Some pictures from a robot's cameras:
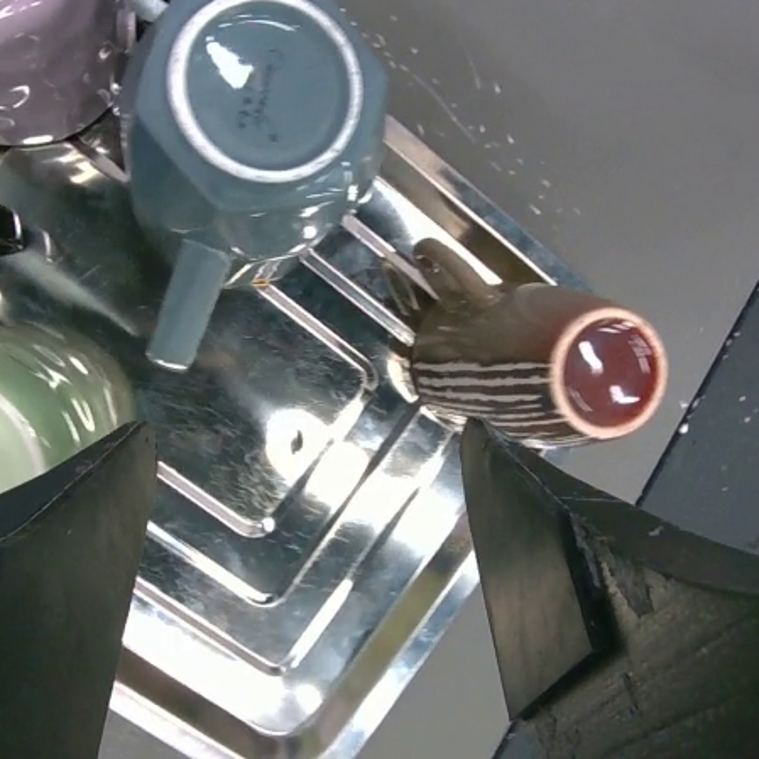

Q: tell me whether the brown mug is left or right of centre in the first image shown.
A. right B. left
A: A
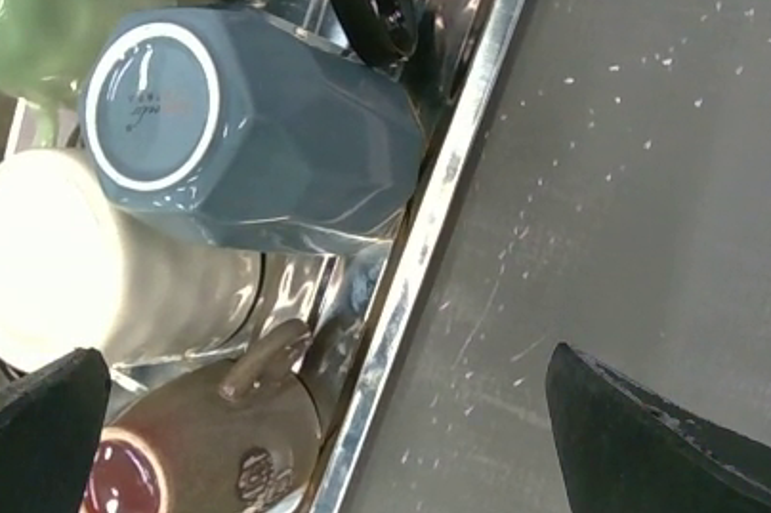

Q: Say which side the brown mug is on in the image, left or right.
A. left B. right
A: A
